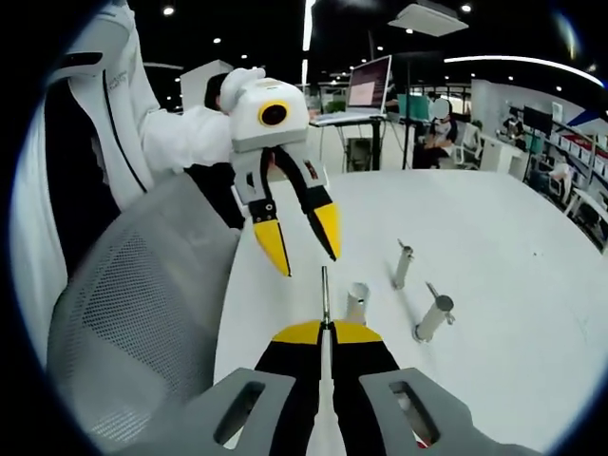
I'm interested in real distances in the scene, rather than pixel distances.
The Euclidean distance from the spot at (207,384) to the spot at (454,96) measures 6181 mm.
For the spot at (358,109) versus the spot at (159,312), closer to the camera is the spot at (159,312).
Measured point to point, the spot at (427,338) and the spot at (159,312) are 296 mm apart.
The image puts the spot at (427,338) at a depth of 171 mm.
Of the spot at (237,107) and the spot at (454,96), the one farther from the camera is the spot at (454,96).
